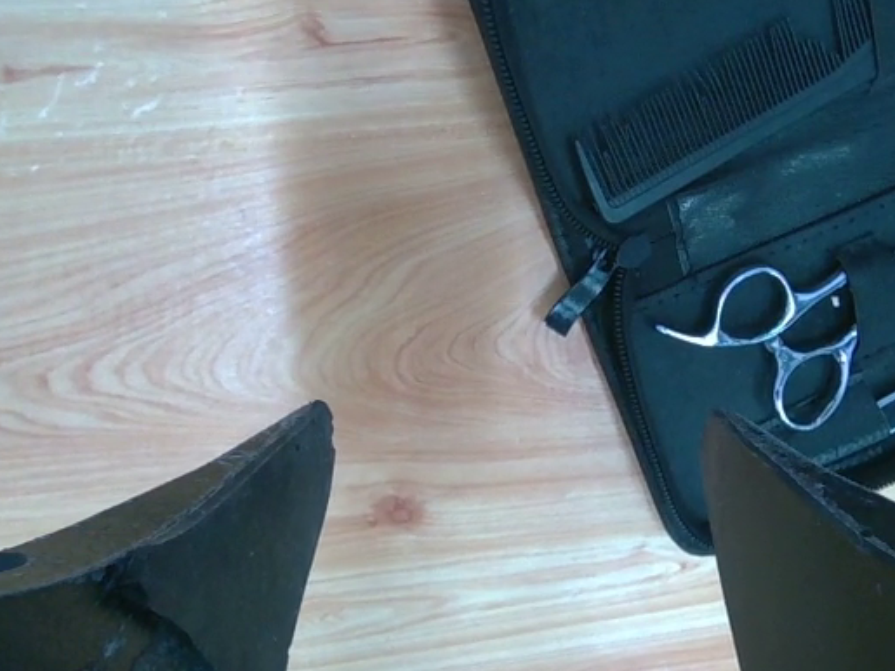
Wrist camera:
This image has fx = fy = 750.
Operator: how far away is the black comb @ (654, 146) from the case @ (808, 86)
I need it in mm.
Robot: 47 mm or so.
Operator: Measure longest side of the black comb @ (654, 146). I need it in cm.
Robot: It's 8.8 cm long.
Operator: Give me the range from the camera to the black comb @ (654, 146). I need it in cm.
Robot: Looks like 20.4 cm.
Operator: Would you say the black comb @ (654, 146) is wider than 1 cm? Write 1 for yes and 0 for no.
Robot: 1
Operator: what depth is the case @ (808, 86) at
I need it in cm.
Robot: Maybe 20.6 cm.
